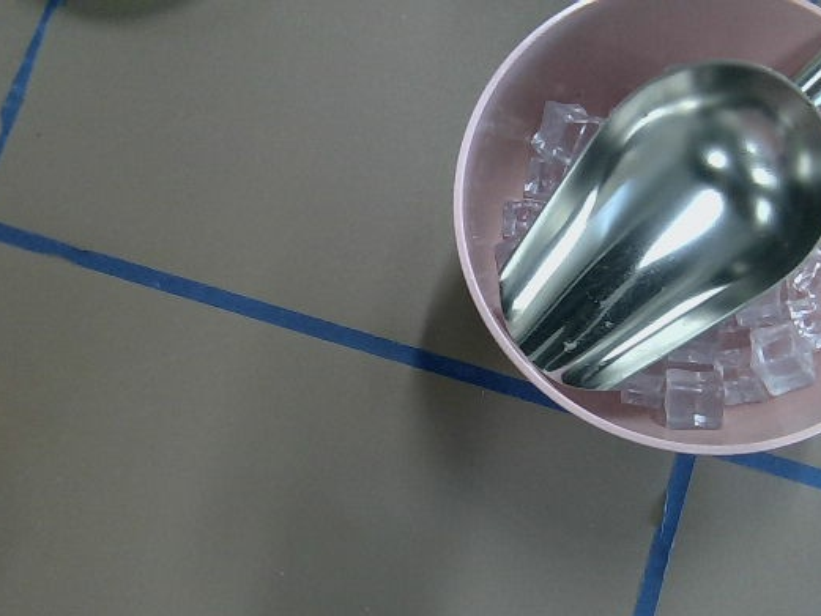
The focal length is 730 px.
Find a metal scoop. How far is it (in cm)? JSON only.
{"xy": [700, 196], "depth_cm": 31.0}
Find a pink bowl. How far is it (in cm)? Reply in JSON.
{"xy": [602, 48], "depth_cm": 33.2}
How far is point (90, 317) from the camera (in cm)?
38.4
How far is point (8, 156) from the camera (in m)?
0.395
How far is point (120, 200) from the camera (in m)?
0.392
